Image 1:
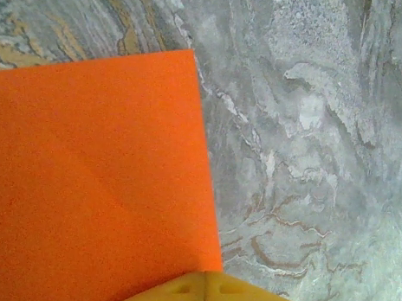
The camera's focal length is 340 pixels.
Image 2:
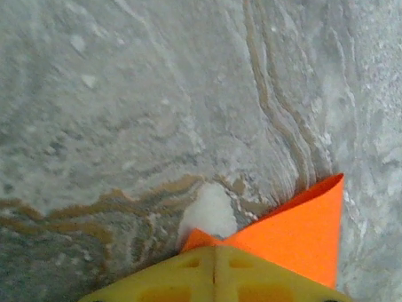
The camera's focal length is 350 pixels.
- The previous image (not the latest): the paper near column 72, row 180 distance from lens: 2.6 inches
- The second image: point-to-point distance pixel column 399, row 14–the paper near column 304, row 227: 3.9 inches
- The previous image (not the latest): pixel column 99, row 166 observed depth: 2.7 inches
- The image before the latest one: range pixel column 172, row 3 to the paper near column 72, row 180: 1.9 inches
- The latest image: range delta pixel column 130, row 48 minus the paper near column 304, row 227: -2.1 inches
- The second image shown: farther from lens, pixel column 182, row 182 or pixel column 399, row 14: pixel column 399, row 14
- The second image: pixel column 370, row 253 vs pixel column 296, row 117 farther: pixel column 370, row 253
